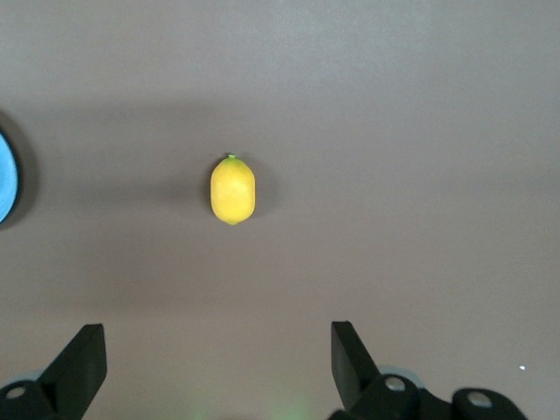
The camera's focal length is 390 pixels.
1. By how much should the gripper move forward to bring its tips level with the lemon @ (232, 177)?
332 mm.
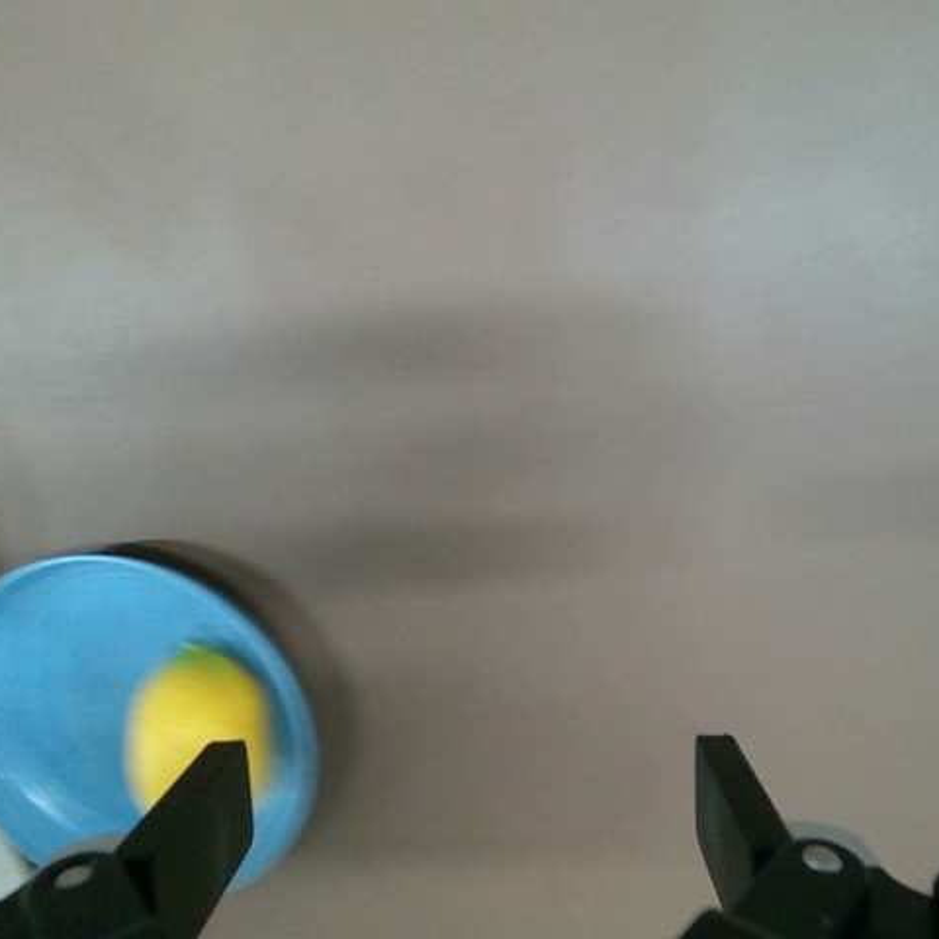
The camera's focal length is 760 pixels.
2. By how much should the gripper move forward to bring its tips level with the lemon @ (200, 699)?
184 mm.
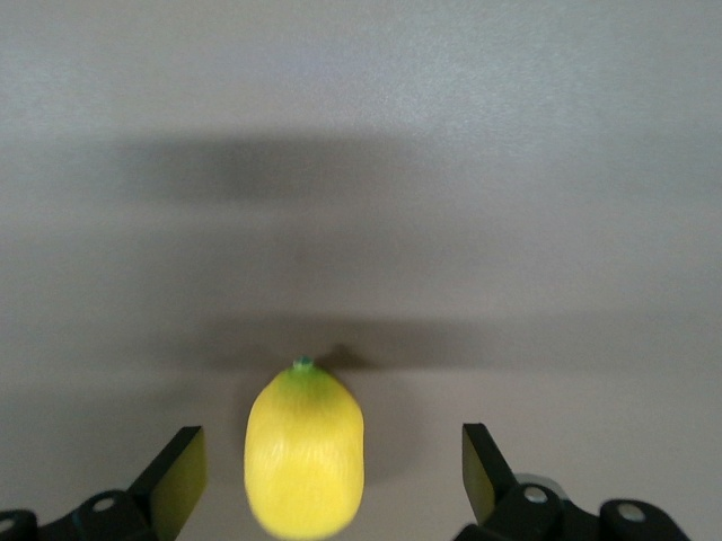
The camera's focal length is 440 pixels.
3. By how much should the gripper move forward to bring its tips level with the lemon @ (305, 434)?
31 mm.
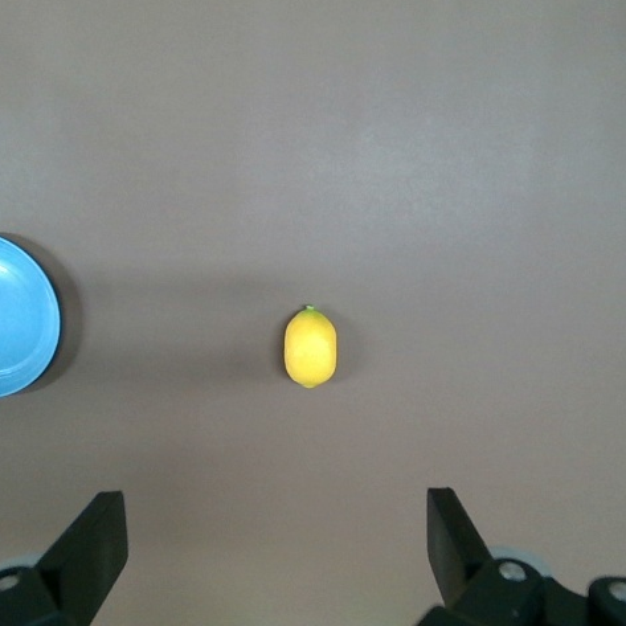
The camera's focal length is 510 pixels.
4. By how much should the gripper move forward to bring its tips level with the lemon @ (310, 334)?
401 mm.
